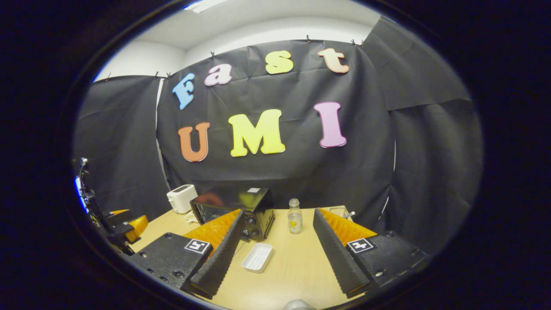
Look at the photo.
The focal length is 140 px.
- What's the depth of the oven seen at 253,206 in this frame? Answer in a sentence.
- The distance from the camera to the oven seen at 253,206 is 463 mm.
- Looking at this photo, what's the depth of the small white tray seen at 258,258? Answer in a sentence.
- The camera sees the small white tray seen at 258,258 at a depth of 345 mm.
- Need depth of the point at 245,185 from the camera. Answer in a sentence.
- The distance between the lens and the point at 245,185 is 863 mm.
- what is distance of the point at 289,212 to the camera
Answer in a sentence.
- The range from the camera to the point at 289,212 is 508 mm.
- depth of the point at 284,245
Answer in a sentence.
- The point at 284,245 sits 445 mm from the camera.
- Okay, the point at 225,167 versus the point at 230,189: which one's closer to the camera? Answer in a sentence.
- From the camera's viewpoint, the closer of the point at 225,167 and the point at 230,189 is the point at 230,189.
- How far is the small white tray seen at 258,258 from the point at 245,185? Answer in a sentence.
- The segment joining the small white tray seen at 258,258 and the point at 245,185 has a length of 565 mm.
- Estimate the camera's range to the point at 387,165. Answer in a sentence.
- The depth of the point at 387,165 is 685 mm.
